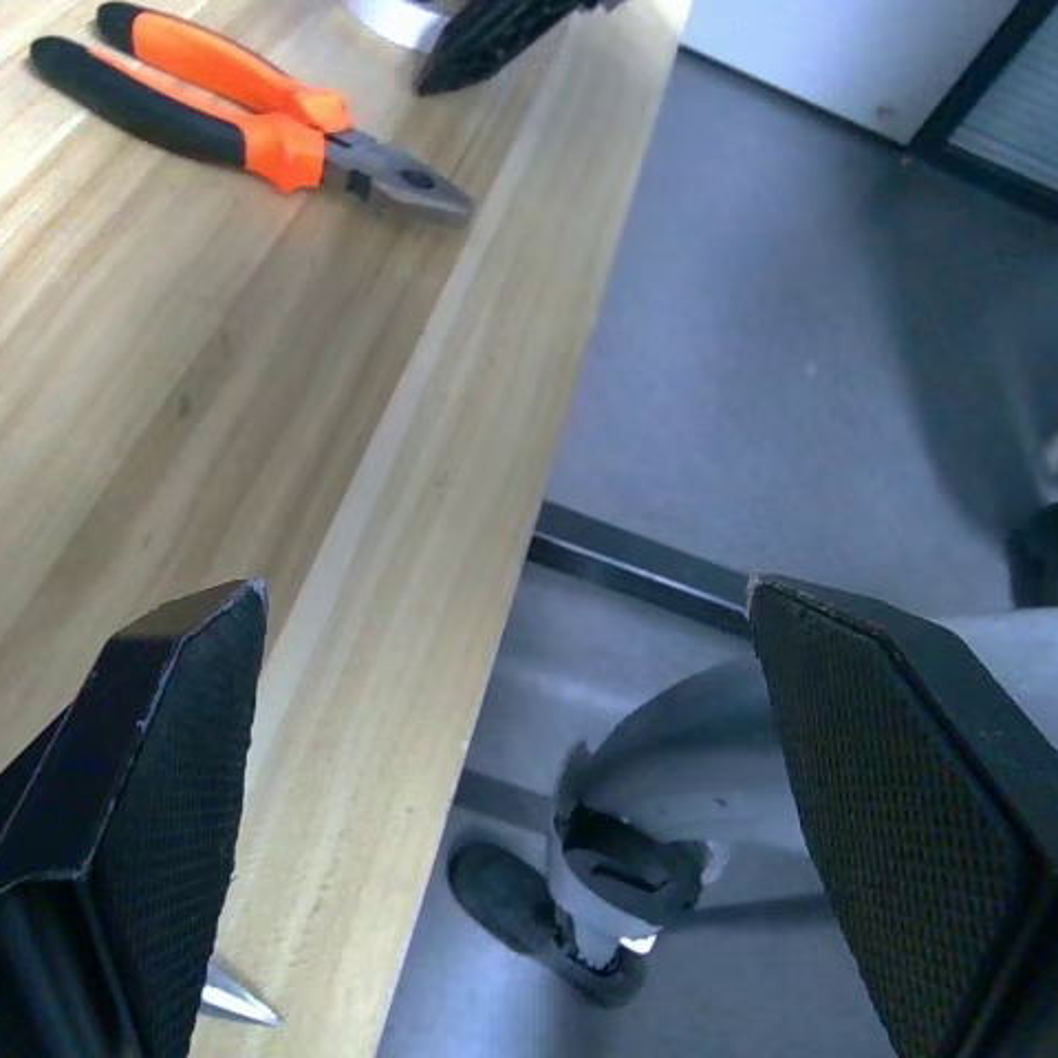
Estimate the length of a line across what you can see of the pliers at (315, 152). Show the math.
Physical size ~ 14.6 cm
Edge pixels: (103, 48), (461, 224)
Size in pixels = sqrt((461 - 103)**2 + (224 - 48)**2) = 399 px
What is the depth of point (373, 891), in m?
0.19
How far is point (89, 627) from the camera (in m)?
0.20
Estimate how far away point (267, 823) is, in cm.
19.1
